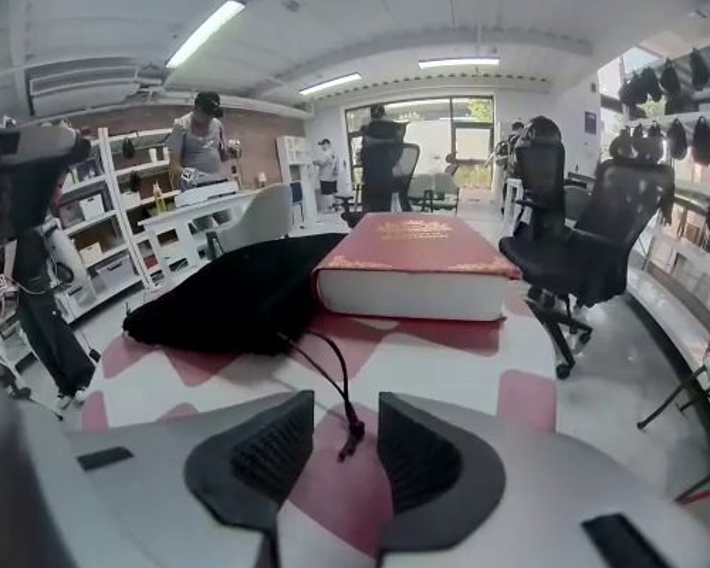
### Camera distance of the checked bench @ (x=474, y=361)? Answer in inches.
The checked bench @ (x=474, y=361) sits about 5 in away.

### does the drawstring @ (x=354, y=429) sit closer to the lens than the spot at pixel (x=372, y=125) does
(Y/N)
Y

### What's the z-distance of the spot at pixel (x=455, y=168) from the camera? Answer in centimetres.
I'd say 254 cm.

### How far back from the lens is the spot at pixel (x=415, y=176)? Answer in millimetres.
Around 2129 mm.

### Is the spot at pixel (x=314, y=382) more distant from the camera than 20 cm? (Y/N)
N

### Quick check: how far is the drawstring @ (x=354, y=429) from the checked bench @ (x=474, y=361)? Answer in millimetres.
Around 96 mm.

